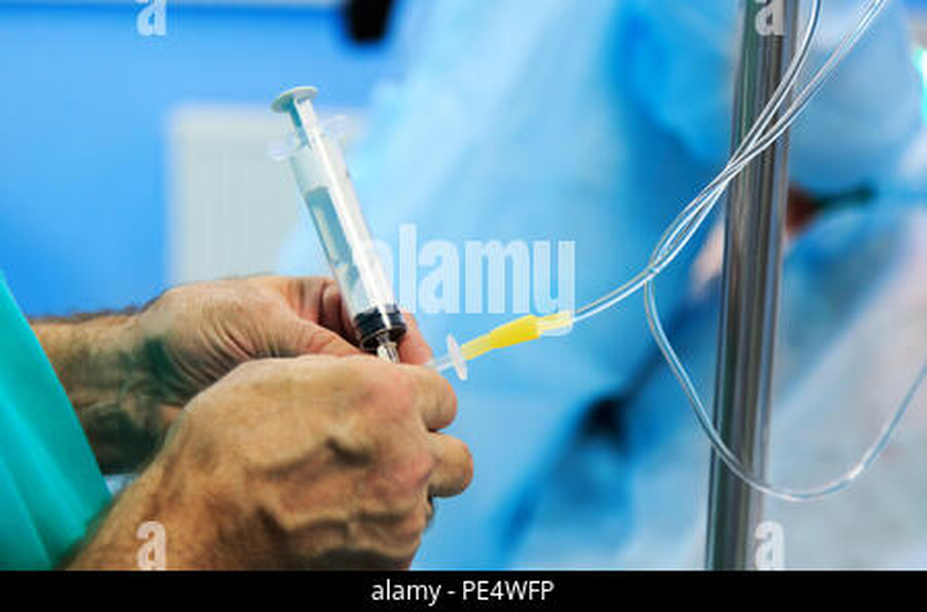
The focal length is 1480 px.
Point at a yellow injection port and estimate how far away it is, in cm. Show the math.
Pixel: (518, 332)
Edge pixels: (460, 349), (571, 318)
Apparent span = √((571 − 460)² + (349 − 318)²) = 115 px
Actual span ≈ 4.6 cm
Depth = focal length × actual span / apparent span = 1480 × 4.6 / 115 = 59.2 cm
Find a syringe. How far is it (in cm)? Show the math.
Pixel: (342, 227)
Edge pixels: (291, 89), (394, 361)
Apparent span = √((394 − 291)² + (361 − 89)²) = 291 px
Actual span ≈ 11.6 cm
Depth = focal length × actual span / apparent span = 1480 × 11.6 / 291 = 59.0 cm
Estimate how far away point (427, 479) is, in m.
0.558
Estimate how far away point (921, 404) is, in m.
0.855
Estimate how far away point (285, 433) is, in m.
0.546
